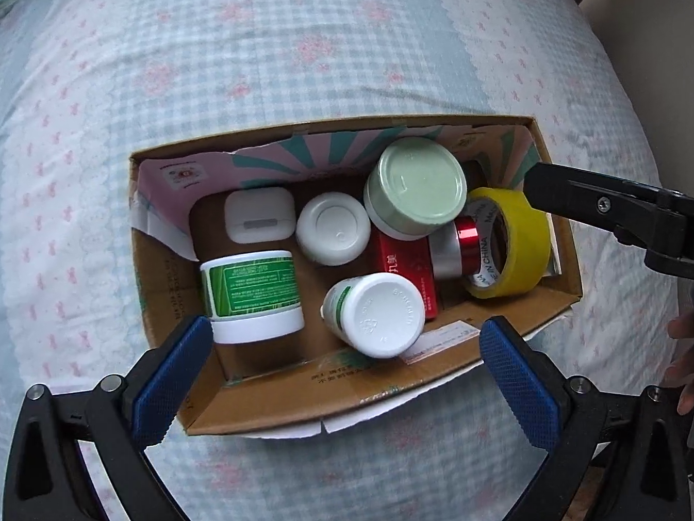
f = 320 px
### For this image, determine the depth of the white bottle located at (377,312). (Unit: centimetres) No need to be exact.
17 centimetres.

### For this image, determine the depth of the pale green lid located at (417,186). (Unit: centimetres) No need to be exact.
21 centimetres.

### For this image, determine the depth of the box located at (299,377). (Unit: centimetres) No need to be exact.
21 centimetres.

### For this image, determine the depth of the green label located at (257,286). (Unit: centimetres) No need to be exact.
19 centimetres.

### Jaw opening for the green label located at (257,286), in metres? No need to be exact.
0.03 metres.

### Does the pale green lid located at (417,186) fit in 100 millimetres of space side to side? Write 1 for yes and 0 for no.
1

